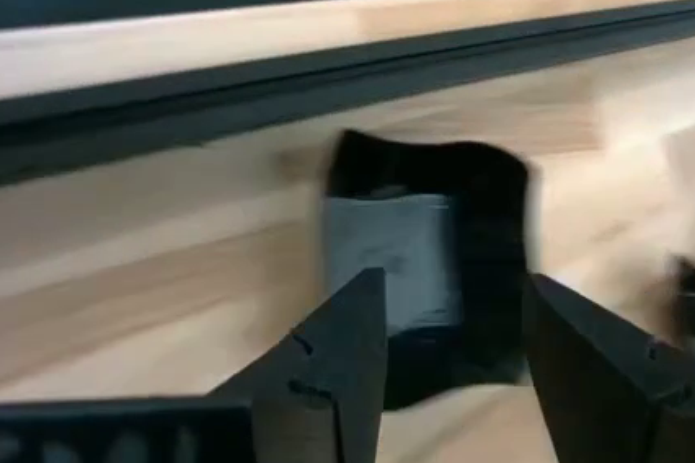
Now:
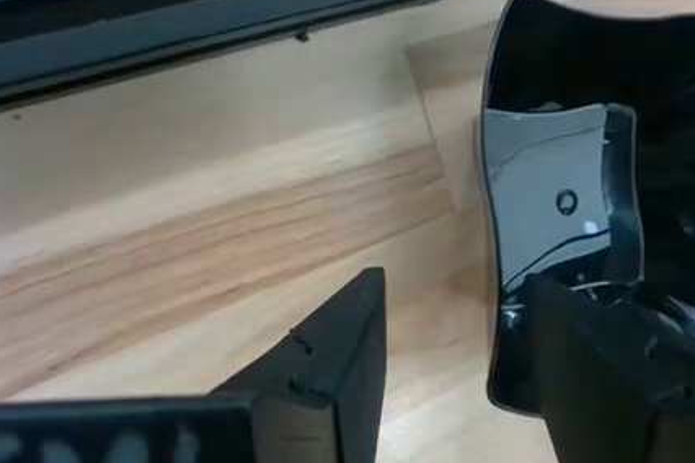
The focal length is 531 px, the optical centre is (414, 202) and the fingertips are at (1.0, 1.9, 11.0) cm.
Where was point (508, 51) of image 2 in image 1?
[344, 161]
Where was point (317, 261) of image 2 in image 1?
[201, 308]
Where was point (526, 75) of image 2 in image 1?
[357, 177]
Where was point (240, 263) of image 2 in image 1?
[144, 306]
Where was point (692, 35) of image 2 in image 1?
[468, 154]
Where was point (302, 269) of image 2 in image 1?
[189, 313]
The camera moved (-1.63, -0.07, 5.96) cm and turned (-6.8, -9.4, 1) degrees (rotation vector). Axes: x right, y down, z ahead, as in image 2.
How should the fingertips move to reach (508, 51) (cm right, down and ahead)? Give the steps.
Match in image 1: (344, 161)
Lens distortion: small
Without the rotation = (344, 161) rotated by (6.8, 9.4, -1) degrees = (430, 98)
Disparity in x = 430 − 508 = -78 px
Pixels from centre = 430 − 414 = 16 px
Depth = (focal length × move right − pixels from centre × move ahead) / disparity = (531 × (-1.63) − 16 × 5.96) / (-78) = (-865.53 − 95.36) / (-78) = -960.89 / (-78) = 12.3 cm
Right of the camera = (x − centre x) × depth / focal length = (508 − 414) × 12.3 / 531 = 2.2 cm
Down from the camera = (y − centre y) × depth / focal length = (51 − 202) × 12.3 / 531 = -3.5 cm
Offset = (right, down, depth) − fingertips = (2.2, -3.5, 12.3) − (1.0, 1.9, 11.0) = (1.2, -5.4, 1.3) cm
Between the fingers? no
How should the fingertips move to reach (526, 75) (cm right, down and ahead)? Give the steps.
Match in image 1: (357, 177)
Lens distortion: small
Without the rotation = (357, 177) rotated by (6.8, 9.4, -1) degrees = (443, 114)
Disparity in x = 443 − 526 = -83 px
Pixels from centre = 443 − 414 = 29 px
Depth = (focal length × move right − pixels from centre × move ahead) / disparity = (531 × (-1.63) − 29 × 5.96) / (-83) = (-865.53 − 172.84) / (-83) = -1038.37 / (-83) = 12.5 cm
Right of the camera = (x − centre x) × depth / focal length = (526 − 414) × 12.5 / 531 = 2.6 cm
Down from the camera = (y − centre y) × depth / focal length = (75 − 202) × 12.5 / 531 = -3.0 cm
Offset = (right, down, depth) − fingertips = (2.6, -3.0, 12.5) − (1.0, 1.9, 11.0) = (1.6, -4.9, 1.5) cm
Between the fingers? no
